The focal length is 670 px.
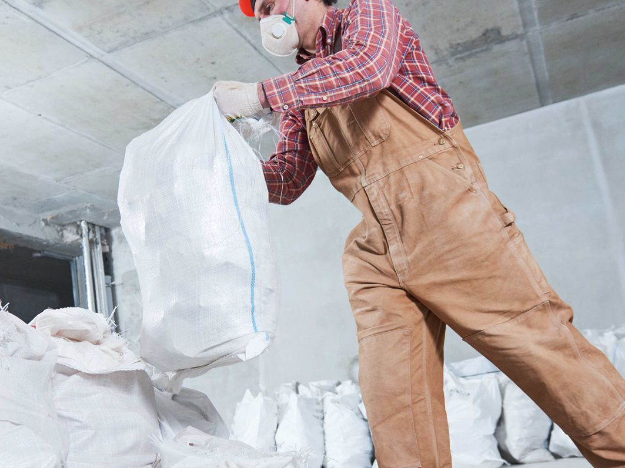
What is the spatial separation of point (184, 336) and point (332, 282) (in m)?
3.92

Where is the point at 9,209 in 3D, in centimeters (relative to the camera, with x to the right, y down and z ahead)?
(-243, -20, 522)

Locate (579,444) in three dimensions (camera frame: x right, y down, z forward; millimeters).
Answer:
(491, 392, 1275)

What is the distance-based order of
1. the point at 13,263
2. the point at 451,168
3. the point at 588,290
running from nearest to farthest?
the point at 451,168, the point at 588,290, the point at 13,263

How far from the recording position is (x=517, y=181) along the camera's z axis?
4693mm

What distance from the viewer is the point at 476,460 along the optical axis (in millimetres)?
3252

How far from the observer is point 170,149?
1.16m

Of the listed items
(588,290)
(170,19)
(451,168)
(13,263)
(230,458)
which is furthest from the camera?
(13,263)

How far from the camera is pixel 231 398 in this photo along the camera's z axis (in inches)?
212

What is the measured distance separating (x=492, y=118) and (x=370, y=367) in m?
3.77

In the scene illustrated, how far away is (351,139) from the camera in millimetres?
1401

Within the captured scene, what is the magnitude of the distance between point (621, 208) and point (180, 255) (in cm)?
398

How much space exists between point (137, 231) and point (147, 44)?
2403 millimetres

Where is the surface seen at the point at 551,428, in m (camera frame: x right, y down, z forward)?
(1.17, 0.97, 3.39)

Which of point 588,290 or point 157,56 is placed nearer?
point 157,56

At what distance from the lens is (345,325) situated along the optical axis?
16.0 feet

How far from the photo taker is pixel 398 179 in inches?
53.2

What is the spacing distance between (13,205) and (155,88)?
83.5 inches

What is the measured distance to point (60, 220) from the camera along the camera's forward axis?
5.67m

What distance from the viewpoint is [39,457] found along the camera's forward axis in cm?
93

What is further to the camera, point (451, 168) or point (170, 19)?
point (170, 19)

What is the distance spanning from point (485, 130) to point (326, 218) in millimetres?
1284

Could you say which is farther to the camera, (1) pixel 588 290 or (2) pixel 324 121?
(1) pixel 588 290
